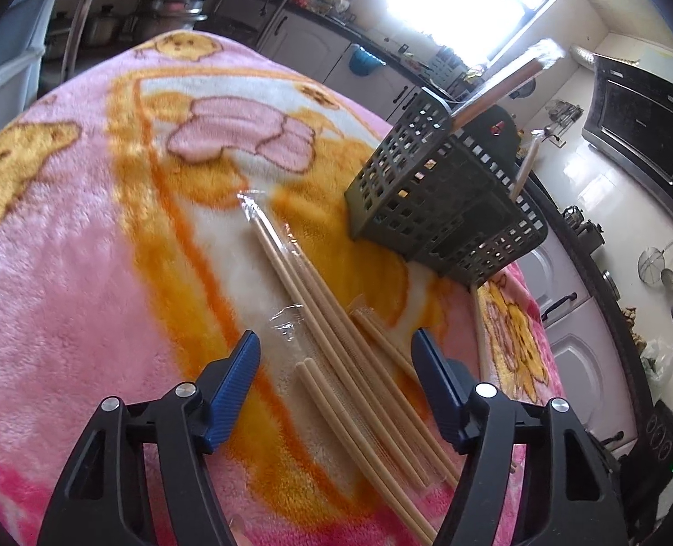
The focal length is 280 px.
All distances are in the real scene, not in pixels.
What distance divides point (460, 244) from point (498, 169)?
10.2 centimetres

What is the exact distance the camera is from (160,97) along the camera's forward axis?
7.14 inches

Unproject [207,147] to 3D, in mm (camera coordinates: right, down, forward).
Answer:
(-97, -95, 177)

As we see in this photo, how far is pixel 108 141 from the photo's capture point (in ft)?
0.415

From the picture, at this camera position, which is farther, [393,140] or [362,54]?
[362,54]

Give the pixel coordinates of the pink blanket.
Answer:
(85, 275)

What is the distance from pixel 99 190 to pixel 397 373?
211 mm

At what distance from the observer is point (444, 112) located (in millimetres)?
148

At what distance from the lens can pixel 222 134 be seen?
197 mm

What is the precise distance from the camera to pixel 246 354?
0.100 metres

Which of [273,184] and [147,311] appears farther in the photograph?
[273,184]

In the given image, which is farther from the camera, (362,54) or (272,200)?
(362,54)

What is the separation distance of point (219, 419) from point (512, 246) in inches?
10.86

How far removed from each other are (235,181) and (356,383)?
0.496 feet

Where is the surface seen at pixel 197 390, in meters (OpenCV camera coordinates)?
(-0.041, 0.035, 0.070)

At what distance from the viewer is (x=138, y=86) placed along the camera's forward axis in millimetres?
173

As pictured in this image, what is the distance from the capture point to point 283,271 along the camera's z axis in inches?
6.03

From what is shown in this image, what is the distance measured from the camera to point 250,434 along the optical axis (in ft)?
0.318
